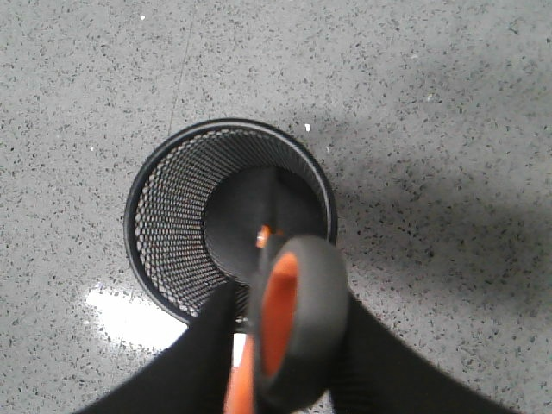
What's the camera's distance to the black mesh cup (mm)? approximately 252mm
